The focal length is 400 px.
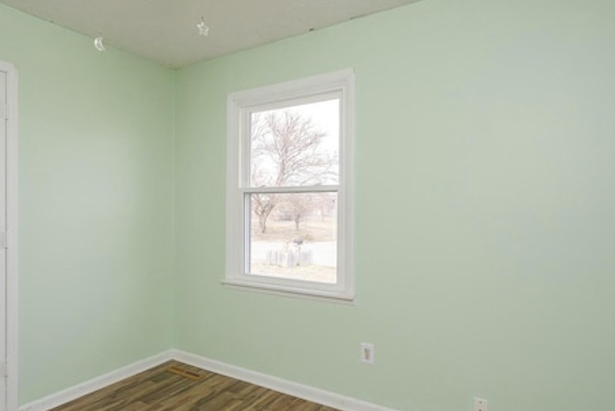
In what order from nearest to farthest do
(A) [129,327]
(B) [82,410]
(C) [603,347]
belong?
(C) [603,347] → (B) [82,410] → (A) [129,327]

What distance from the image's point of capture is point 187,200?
137 inches

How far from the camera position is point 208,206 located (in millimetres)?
3339

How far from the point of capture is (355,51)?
8.99 feet

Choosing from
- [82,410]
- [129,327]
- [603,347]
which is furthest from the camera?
[129,327]

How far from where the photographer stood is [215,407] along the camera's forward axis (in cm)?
266

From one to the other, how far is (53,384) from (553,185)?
130 inches

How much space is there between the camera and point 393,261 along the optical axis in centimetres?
258

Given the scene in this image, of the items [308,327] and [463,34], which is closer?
[463,34]

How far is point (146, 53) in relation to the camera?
318 cm

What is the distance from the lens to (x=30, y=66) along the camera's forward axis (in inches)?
97.6

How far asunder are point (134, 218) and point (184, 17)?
1583 mm

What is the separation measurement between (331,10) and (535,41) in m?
1.16

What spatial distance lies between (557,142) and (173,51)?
269 centimetres

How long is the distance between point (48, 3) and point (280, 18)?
4.74ft

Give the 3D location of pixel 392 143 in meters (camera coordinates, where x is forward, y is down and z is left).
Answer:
(2.61, -0.39, -0.53)

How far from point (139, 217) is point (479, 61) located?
2662 mm

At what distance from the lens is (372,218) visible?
105 inches

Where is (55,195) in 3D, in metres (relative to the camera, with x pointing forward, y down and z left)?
(2.61, -0.07, 1.74)

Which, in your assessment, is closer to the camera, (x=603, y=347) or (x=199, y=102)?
(x=603, y=347)

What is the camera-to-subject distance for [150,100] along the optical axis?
3329mm

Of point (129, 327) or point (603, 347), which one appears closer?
point (603, 347)

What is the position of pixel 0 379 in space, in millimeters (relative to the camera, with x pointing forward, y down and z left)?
(2272, 1074, 1899)
